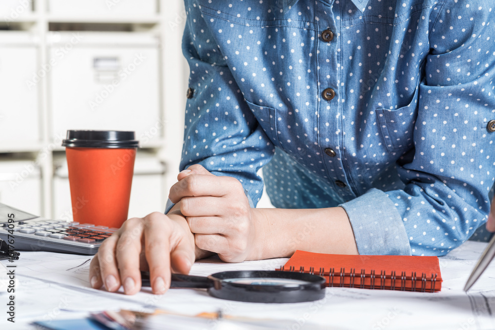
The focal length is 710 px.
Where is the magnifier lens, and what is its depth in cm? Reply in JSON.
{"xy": [265, 281], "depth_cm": 56.9}
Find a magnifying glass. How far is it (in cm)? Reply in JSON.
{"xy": [254, 285], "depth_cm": 54.0}
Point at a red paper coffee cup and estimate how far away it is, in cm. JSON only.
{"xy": [100, 175], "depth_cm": 83.1}
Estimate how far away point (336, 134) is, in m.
0.813
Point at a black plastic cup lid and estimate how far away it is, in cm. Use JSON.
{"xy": [100, 139], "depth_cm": 82.3}
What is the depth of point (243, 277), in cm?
57.5
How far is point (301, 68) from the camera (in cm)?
81.0
